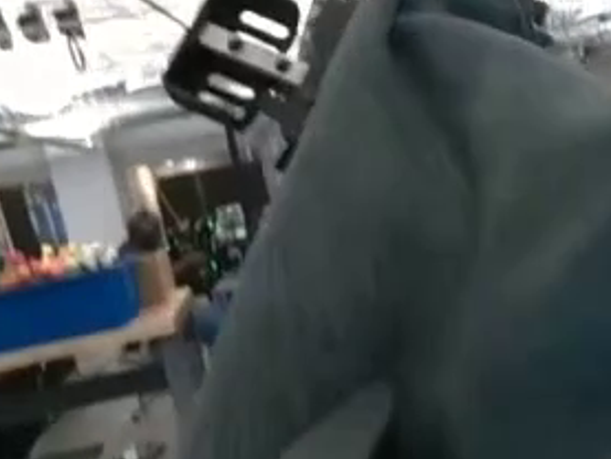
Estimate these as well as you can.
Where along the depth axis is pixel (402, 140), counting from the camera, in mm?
120 millimetres.
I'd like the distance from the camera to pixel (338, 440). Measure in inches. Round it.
Roughly 3 inches from the viewpoint.
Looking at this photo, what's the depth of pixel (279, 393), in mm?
Estimated at 109 millimetres.
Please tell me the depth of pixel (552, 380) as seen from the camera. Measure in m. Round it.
Looks like 0.08 metres.
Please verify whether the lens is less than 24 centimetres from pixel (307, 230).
yes
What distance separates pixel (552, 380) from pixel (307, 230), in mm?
It's about 54 millimetres.
